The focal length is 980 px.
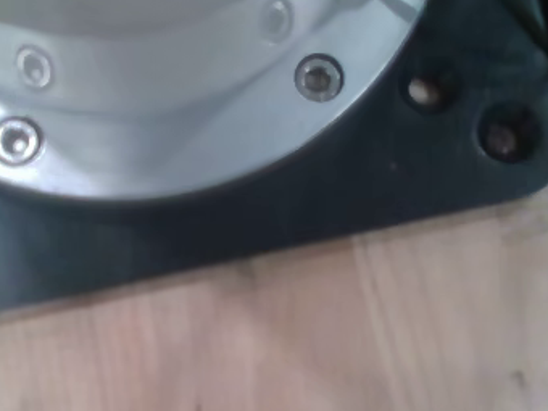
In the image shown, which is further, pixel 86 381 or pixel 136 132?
pixel 86 381

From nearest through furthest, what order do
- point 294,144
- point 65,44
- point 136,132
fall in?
point 65,44, point 136,132, point 294,144

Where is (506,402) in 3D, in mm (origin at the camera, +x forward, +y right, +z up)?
(179, 42, -36)

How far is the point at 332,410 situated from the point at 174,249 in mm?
43

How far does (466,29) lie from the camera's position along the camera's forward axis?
0.184 meters

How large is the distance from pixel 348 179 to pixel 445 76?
0.028 m

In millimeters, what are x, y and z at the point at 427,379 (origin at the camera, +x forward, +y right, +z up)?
(179, 28, -32)

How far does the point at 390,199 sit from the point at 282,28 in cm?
6.5

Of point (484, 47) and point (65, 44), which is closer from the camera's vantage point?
point (65, 44)

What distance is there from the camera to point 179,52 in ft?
0.374

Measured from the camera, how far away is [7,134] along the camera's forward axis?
156mm

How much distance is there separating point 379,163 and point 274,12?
6.9 centimetres

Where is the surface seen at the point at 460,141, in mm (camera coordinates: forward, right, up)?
(182, 34, 12)

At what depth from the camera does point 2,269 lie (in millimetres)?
174

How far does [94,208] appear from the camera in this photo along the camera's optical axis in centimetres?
16.4

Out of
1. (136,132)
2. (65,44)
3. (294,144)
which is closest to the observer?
(65,44)

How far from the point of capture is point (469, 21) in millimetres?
185

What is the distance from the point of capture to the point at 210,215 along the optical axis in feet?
0.540

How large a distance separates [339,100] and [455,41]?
2.8cm

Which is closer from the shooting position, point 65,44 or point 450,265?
point 65,44

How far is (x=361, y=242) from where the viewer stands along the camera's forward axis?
0.600ft

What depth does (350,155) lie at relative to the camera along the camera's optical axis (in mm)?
173

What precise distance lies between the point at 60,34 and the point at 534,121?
10.6cm
